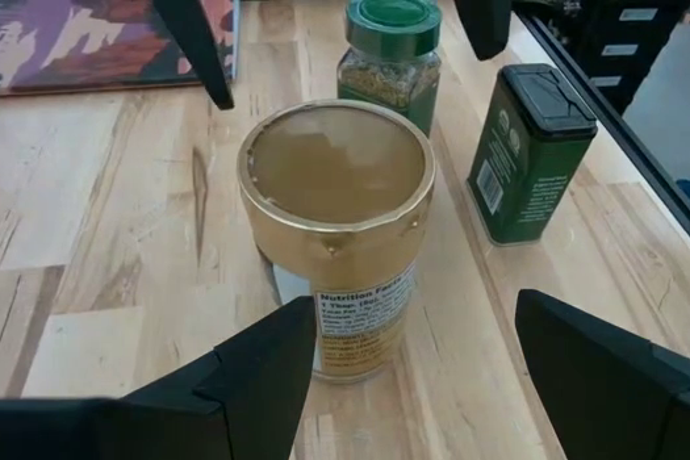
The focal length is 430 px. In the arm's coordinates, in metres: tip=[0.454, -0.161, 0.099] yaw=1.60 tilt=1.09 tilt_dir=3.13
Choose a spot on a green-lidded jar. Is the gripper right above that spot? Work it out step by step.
Green-lidded jar: pixel (391, 59)
Going straight down, the gripper lands at: (386, 437)
Gap right in the picture ~ -0.004 m
Gap up in the picture ~ 0.132 m
Picture right, in the arm's axes = (cos(yaw), sin(yaw)) = (cos(1.60), sin(1.60)) = (-0.029, 1.000)
Picture up, in the arm's axes = (-sin(yaw), cos(yaw)) = (-1.000, -0.029)
Move = gap right * picture right + gap up * picture up = -0.004 * (-0.029, 1.000) + 0.132 * (-1.000, -0.029) = (-0.132, -0.008) m
Goal = tip + move = (0.454, -0.161) + (-0.132, -0.008) = (0.322, -0.169) m
Distance to move = sqrt((-0.132)**2 + (-0.008)**2) = 0.132 m
Lined up (within 0.02 m)? 0.132 >= 0.02, so no
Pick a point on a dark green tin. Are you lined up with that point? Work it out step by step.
Dark green tin: pixel (529, 153)
Going straight down, the gripper lands at: (386, 437)
Gap right in the picture ~ 0.063 m
Gap up in the picture ~ 0.106 m
Picture right, in the arm's axes = (cos(yaw), sin(yaw)) = (cos(1.60), sin(1.60)) = (-0.029, 1.000)
Picture up, in the arm's axes = (-sin(yaw), cos(yaw)) = (-1.000, -0.029)
Move = gap right * picture right + gap up * picture up = 0.063 * (-0.029, 1.000) + 0.106 * (-1.000, -0.029) = (-0.108, 0.060) m
Goal = tip + move = (0.454, -0.161) + (-0.108, 0.060) = (0.346, -0.101) m
Distance to move = sqrt((-0.108)**2 + 0.060**2) = 0.124 m
Lined up (within 0.02 m)? 0.124 >= 0.02, so no
